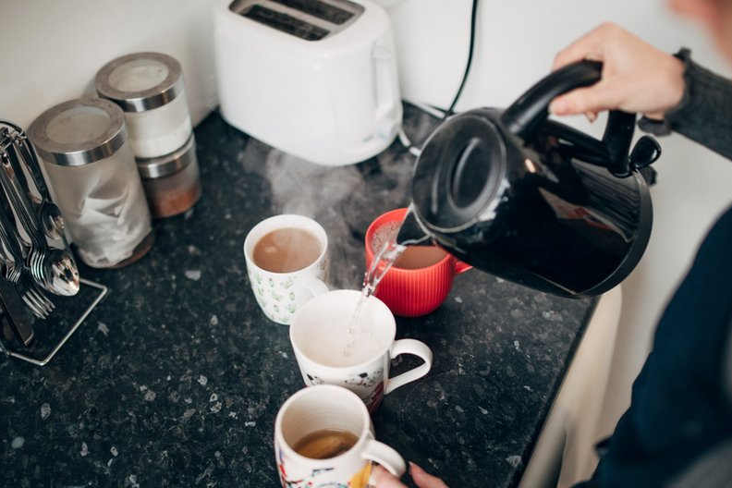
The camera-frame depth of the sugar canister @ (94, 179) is 91.8 centimetres.
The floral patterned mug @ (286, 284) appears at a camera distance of 88.6 centimetres.
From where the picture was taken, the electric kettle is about 70.9 centimetres away.
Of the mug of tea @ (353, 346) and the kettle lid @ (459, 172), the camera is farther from the mug of tea.
